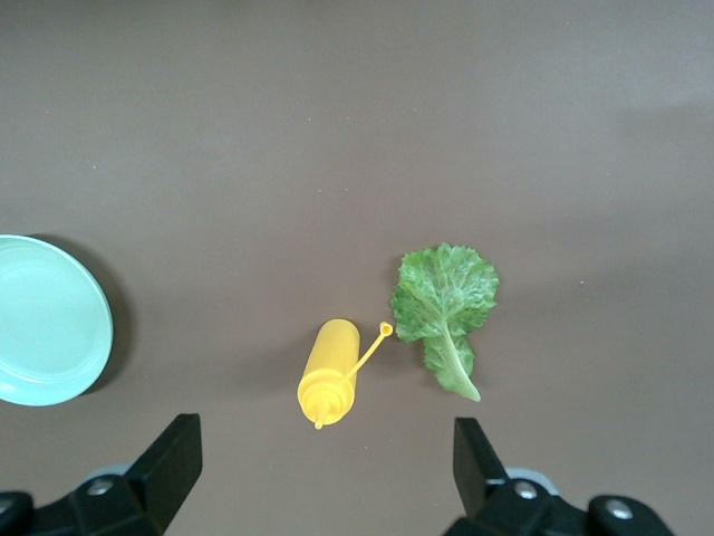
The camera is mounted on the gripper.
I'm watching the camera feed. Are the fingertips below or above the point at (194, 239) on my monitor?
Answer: below
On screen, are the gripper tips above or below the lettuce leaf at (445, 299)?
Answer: below
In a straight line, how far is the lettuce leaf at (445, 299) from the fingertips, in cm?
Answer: 31.4
